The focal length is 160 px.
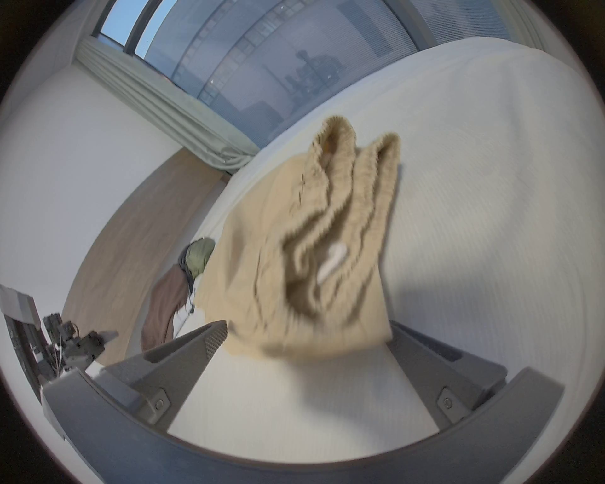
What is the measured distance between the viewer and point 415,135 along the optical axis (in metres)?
0.12

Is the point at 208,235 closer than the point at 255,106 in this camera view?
Yes

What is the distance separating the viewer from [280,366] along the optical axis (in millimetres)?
95

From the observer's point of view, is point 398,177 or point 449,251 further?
point 398,177

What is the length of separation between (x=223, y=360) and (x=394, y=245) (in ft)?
0.62

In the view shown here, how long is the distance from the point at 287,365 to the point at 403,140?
214mm

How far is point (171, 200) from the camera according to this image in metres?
0.83

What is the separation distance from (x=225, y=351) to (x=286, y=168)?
8.35 inches

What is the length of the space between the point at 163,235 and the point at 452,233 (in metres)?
1.10

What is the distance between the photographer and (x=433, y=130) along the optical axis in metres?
0.10

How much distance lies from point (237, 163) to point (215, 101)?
0.51 m

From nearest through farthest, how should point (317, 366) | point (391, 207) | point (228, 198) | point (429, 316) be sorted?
point (429, 316) → point (317, 366) → point (391, 207) → point (228, 198)

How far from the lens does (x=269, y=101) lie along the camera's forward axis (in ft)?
2.86

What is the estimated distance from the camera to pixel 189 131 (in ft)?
2.81

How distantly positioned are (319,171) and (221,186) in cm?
125.7

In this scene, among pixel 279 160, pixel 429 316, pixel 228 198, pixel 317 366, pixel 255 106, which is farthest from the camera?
pixel 255 106

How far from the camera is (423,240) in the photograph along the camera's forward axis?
0.08 metres

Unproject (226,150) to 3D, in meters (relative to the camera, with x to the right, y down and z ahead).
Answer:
(-0.532, -0.651, 1.006)

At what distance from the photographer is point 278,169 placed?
19.0 cm

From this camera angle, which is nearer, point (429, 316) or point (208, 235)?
point (429, 316)

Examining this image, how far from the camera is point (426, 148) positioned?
0.338ft

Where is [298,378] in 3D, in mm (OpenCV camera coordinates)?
(-2, 83, 82)

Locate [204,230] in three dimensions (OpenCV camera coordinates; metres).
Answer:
(-0.433, -0.055, 0.665)
